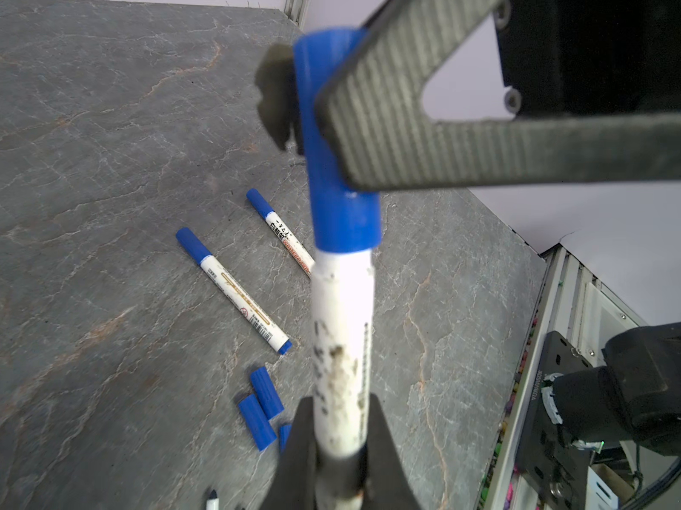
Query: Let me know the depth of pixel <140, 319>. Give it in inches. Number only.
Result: 8.5
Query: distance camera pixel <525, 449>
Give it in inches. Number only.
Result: 11.3
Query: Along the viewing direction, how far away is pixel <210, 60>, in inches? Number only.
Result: 16.1
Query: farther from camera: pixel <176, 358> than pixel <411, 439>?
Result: No.
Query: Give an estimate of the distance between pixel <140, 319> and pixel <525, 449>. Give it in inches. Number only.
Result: 14.3
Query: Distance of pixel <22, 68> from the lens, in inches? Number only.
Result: 11.0
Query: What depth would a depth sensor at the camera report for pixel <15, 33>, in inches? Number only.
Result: 11.7
